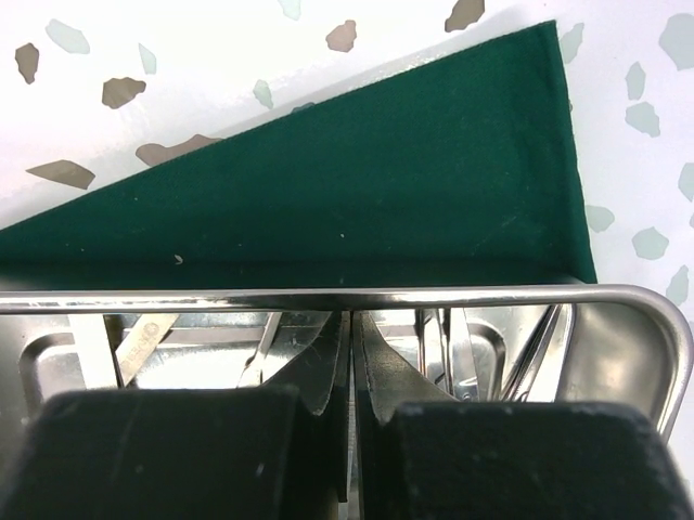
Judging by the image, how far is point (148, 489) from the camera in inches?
1.15

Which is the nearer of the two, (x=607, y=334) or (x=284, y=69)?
(x=284, y=69)

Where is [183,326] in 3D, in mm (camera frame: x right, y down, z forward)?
(-59, 21, 147)

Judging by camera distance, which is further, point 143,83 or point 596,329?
point 596,329

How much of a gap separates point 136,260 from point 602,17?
0.17m

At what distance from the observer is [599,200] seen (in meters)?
0.15

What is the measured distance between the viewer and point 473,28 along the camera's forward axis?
0.425 ft

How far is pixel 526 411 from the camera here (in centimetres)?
3.3

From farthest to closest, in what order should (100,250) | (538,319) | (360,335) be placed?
(538,319) > (100,250) > (360,335)

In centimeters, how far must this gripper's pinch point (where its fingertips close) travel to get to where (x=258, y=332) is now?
3.3

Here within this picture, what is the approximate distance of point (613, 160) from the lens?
0.15 metres

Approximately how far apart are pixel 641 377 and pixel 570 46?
11.1 centimetres

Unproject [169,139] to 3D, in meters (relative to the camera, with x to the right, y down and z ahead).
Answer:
(-0.057, -0.039, 0.129)

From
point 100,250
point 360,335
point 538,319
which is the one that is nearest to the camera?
point 360,335

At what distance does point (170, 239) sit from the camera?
13.8 cm

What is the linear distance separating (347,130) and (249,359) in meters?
0.09

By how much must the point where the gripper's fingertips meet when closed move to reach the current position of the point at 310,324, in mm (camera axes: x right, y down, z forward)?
(-15, 3, 2)

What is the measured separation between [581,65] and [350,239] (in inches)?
3.71

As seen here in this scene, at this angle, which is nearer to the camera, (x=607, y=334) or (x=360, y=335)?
(x=360, y=335)

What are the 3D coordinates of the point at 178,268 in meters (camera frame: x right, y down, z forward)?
(-0.058, 0.000, 0.139)

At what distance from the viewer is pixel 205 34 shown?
122 millimetres

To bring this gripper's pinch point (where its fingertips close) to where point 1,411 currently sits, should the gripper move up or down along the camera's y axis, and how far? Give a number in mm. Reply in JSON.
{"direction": "down", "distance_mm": 32}

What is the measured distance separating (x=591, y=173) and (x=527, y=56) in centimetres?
4.9

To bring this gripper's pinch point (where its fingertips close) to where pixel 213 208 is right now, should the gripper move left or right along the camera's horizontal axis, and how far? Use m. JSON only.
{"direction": "left", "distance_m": 0.044}

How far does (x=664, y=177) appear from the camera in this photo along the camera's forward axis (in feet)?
0.50

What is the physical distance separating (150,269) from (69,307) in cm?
2.6

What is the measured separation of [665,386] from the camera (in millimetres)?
134
